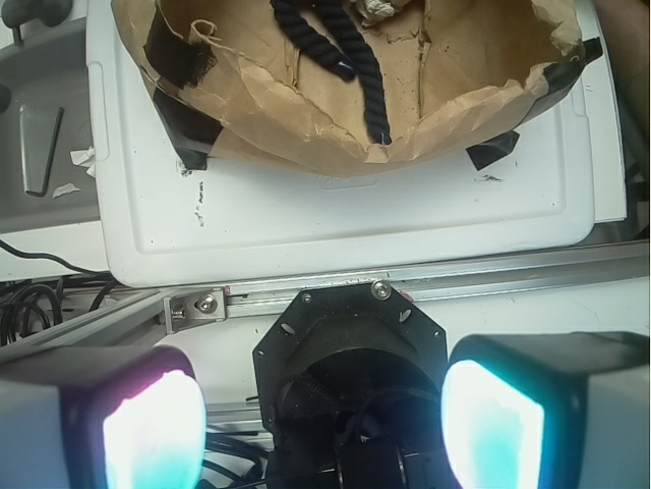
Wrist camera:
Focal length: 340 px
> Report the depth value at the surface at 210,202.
26.8 cm
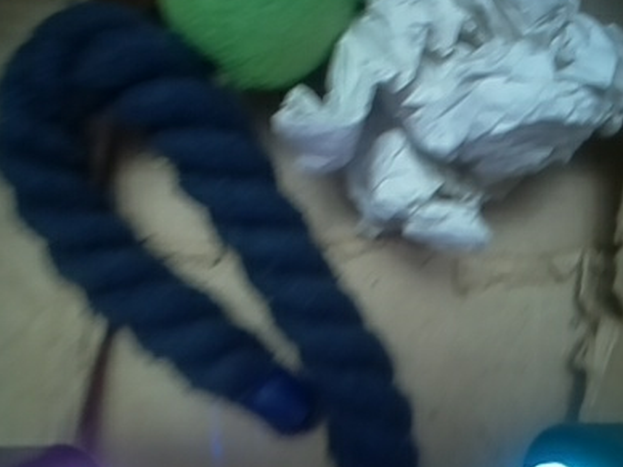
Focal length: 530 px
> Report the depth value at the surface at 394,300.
10.9 cm
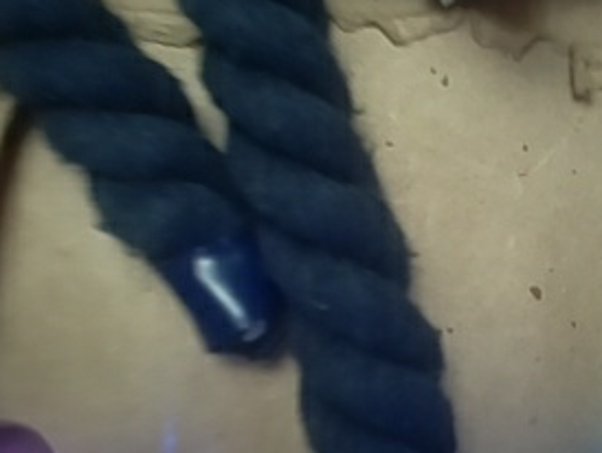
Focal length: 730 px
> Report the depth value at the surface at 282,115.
8.4 cm
